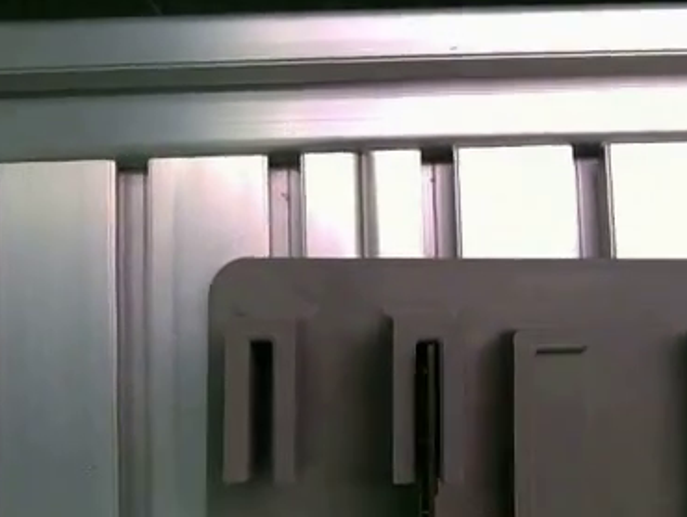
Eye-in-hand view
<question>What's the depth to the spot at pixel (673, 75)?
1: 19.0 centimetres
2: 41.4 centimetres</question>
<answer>1</answer>
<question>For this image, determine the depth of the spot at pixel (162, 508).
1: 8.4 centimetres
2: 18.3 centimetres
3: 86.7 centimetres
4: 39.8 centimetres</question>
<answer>2</answer>
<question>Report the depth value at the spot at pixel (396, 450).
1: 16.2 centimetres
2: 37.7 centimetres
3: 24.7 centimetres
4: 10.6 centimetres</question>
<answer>1</answer>
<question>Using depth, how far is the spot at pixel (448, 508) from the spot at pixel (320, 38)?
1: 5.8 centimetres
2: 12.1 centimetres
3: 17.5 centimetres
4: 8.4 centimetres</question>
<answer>2</answer>
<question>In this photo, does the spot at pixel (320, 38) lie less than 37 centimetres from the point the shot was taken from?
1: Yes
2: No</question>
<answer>1</answer>
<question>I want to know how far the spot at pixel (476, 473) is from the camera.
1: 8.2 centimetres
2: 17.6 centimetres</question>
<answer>2</answer>
